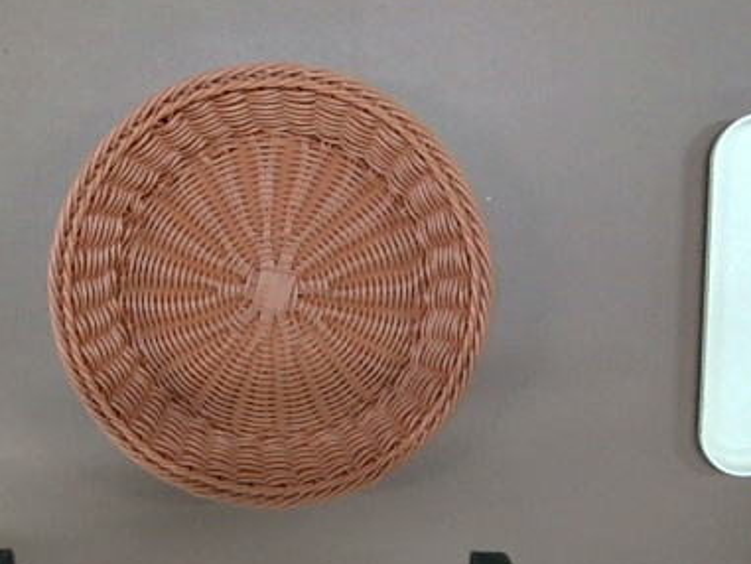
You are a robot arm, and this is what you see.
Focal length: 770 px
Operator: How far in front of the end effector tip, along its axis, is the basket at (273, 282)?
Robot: Approximately 392 mm
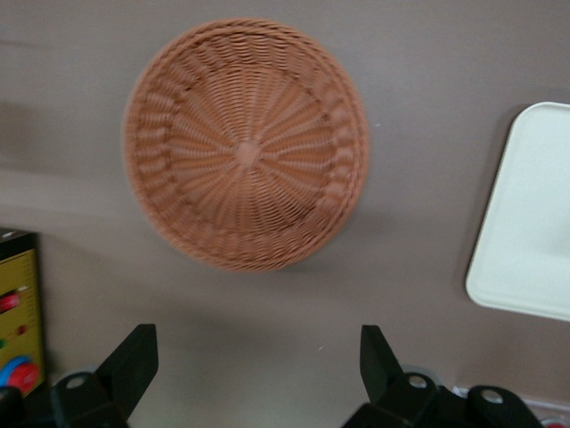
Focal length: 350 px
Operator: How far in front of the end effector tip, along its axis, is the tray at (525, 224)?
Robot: Approximately 281 mm
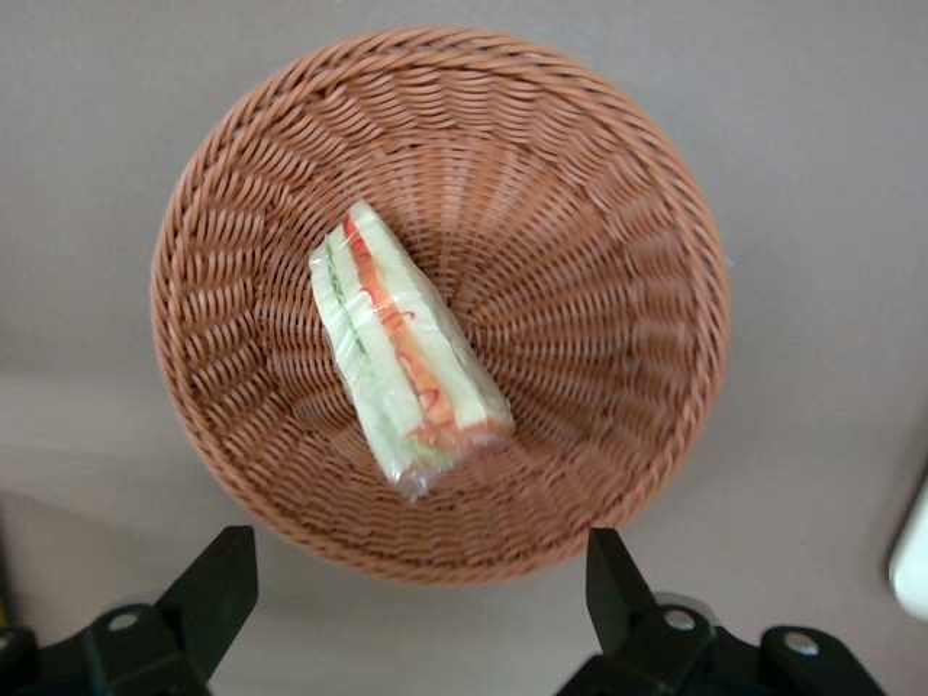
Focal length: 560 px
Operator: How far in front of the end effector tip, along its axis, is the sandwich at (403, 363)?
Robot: Approximately 79 mm
